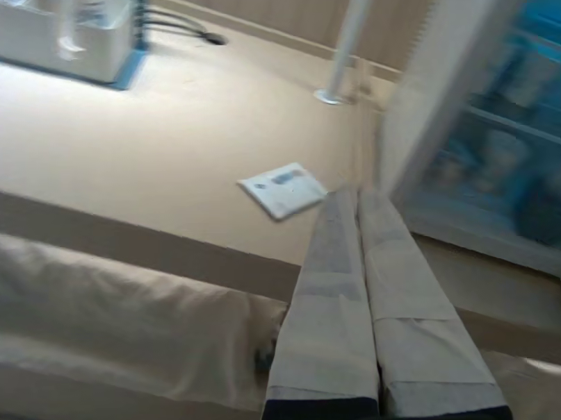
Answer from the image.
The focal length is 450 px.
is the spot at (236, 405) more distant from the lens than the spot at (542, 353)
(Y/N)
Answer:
Y
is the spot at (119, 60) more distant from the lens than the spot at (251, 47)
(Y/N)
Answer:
N
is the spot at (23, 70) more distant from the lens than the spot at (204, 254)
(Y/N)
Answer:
Y
